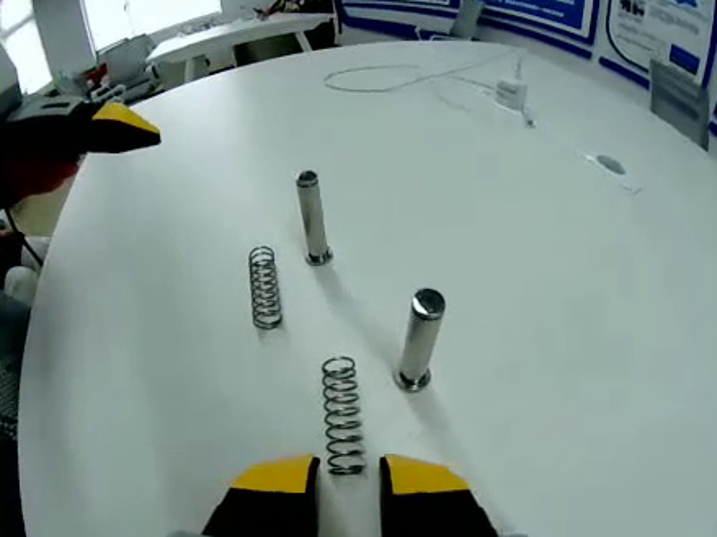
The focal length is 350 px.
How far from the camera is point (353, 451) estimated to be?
12.9 cm

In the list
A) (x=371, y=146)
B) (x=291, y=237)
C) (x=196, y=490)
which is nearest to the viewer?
(x=196, y=490)

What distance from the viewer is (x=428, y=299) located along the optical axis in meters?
0.11

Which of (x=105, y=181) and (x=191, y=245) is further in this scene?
(x=105, y=181)

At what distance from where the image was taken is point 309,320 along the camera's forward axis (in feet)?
0.58

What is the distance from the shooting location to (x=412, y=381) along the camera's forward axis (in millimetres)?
145

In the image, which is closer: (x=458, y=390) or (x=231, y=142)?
(x=458, y=390)

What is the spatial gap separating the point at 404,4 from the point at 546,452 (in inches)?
146.08

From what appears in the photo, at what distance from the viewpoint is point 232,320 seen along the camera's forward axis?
0.18 metres

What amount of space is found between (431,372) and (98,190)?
395 mm

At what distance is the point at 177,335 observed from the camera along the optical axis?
172 millimetres

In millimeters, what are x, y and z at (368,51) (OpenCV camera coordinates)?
(24, -492, 666)

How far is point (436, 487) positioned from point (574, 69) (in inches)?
96.51

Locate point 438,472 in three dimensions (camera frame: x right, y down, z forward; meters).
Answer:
(0.023, 0.057, 0.083)

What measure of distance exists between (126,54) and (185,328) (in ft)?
11.50

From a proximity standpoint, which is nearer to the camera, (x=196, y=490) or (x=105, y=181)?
(x=196, y=490)

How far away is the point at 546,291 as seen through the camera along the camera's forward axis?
0.19 metres

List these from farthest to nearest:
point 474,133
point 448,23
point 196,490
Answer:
point 448,23
point 474,133
point 196,490

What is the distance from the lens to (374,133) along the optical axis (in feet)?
1.10

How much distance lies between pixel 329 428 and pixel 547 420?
0.335 feet

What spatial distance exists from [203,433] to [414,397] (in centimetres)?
9.9

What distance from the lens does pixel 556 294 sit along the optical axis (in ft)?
0.60

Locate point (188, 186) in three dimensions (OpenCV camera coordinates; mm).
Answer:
(-154, -77, 283)
